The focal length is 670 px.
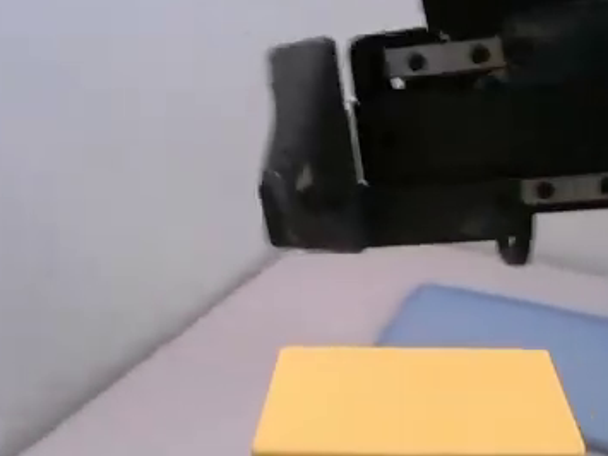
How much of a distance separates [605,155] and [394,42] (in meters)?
0.07

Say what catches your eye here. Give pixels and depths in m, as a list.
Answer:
- blue mat (590, 376): 0.667 m
- yellow block (420, 402): 0.063 m

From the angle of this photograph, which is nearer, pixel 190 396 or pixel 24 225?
pixel 24 225

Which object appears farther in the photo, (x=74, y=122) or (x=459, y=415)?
(x=74, y=122)

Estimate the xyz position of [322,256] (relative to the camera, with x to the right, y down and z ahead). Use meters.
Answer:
(0.029, 0.041, 0.960)

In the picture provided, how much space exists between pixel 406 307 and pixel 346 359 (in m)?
0.75

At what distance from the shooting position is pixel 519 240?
0.21m

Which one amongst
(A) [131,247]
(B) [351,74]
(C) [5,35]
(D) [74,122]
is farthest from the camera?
(A) [131,247]

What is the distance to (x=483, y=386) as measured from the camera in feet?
0.21

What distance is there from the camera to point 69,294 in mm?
613

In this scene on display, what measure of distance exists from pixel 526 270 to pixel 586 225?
107 mm

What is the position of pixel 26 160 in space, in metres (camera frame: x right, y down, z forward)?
(-0.208, -0.050, 0.547)

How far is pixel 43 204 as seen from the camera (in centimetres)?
57.0

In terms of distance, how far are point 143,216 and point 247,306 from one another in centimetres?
17.2

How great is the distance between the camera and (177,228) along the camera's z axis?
751 millimetres

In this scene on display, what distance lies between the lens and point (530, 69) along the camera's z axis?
0.629ft

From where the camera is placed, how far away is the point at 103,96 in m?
0.61

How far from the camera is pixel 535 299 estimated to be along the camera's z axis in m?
0.86
